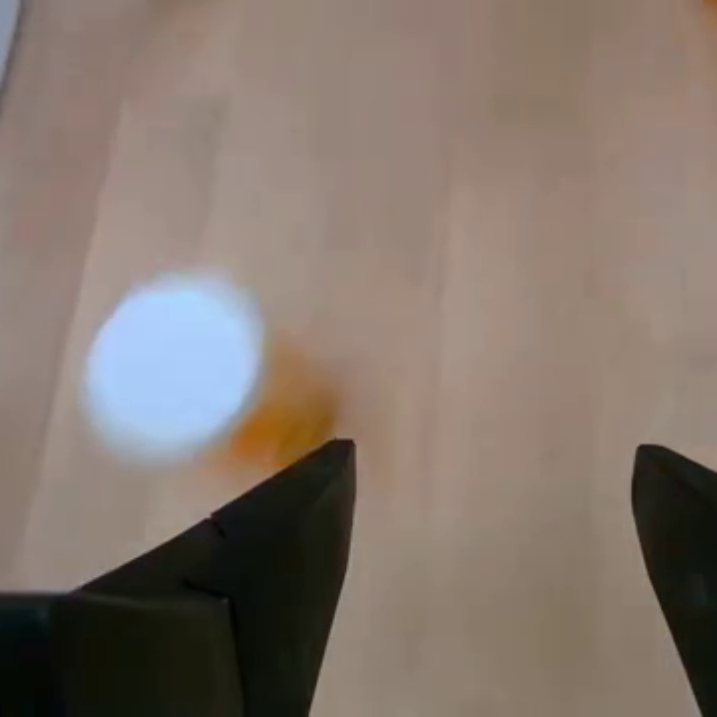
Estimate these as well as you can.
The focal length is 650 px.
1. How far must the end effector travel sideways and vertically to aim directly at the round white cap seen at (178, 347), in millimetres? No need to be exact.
Left: 72 mm, then up: 7 mm
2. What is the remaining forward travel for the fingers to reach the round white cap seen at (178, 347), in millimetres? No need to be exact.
~48 mm
